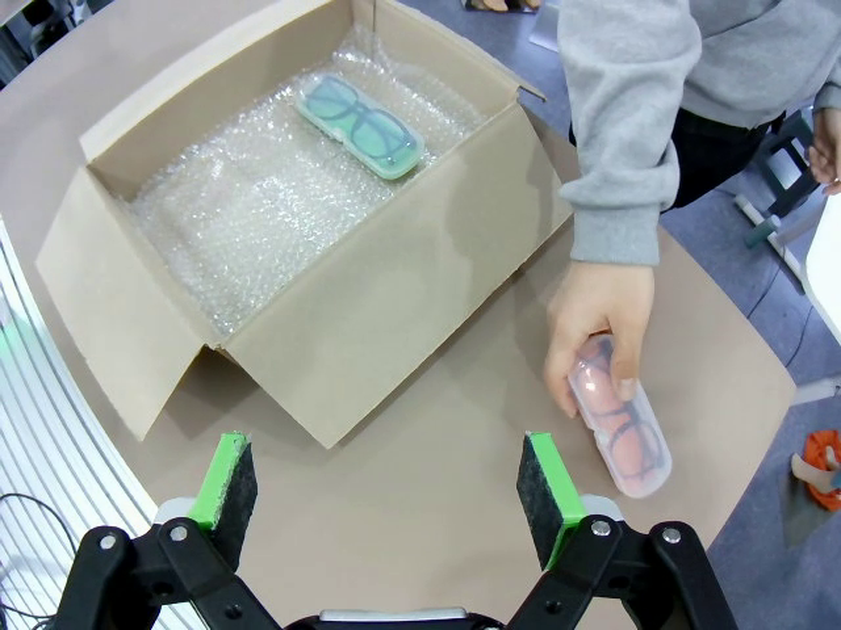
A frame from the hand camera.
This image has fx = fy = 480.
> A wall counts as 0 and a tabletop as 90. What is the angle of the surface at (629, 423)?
71°.
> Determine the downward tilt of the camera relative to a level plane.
72°.
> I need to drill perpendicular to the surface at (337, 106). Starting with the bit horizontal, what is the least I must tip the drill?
79°.
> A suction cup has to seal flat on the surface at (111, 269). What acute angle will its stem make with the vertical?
25°.
